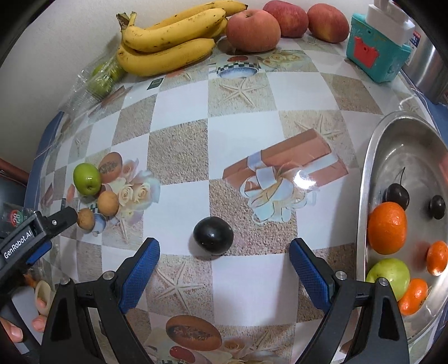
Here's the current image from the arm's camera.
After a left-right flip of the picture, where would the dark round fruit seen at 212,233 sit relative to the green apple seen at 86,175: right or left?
left
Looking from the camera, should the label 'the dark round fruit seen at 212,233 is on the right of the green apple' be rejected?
no
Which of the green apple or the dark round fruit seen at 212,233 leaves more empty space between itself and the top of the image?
the dark round fruit
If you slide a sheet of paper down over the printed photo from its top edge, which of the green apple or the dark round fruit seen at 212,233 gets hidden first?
the green apple
